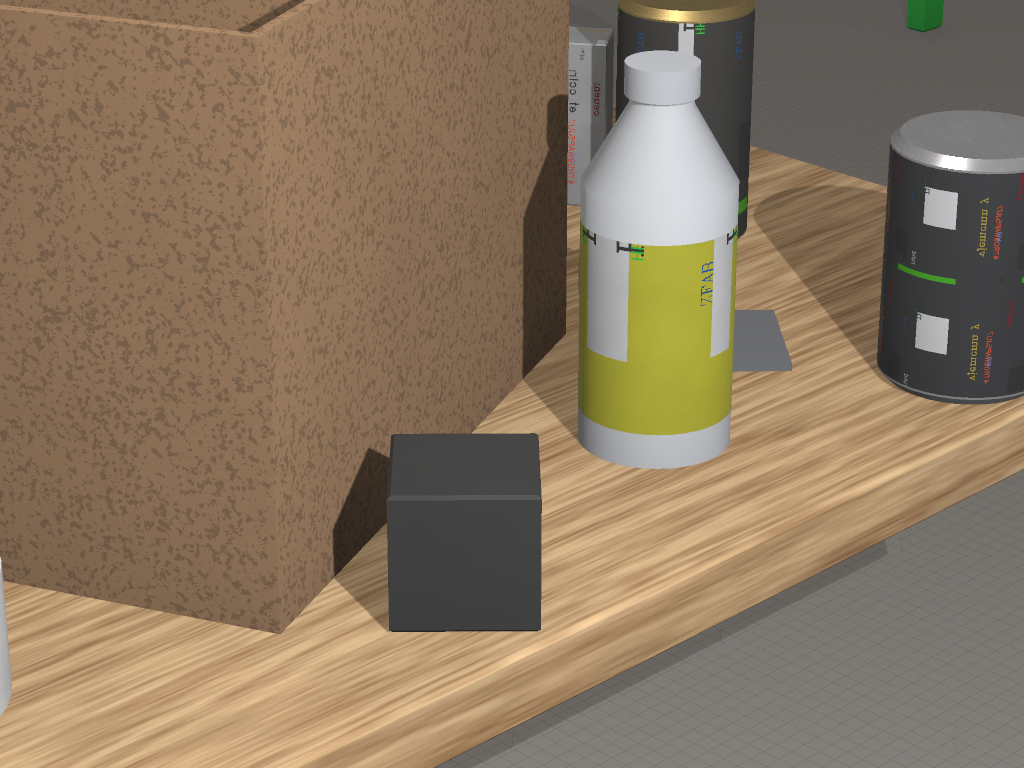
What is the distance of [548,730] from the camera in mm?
2235

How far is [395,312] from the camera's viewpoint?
101.1 centimetres

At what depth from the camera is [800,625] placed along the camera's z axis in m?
2.402

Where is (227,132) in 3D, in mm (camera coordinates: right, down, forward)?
(-94, -83, 881)

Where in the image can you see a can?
(955, 258)

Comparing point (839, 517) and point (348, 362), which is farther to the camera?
point (839, 517)

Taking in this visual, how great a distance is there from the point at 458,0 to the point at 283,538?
0.743 feet

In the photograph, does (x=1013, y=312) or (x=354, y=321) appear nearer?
(x=354, y=321)

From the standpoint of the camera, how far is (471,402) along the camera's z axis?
1104 mm

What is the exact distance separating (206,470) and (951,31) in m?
3.369

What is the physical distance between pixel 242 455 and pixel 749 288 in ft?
1.302

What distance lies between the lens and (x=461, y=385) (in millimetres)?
1090

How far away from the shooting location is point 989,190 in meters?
1.093

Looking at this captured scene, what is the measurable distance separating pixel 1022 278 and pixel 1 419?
0.429m

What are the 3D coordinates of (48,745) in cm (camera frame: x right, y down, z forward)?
(-15.3, 12.0, 88.2)

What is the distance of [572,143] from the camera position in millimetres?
1352

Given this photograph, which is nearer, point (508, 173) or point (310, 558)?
point (310, 558)

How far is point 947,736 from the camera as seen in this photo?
2.226 meters
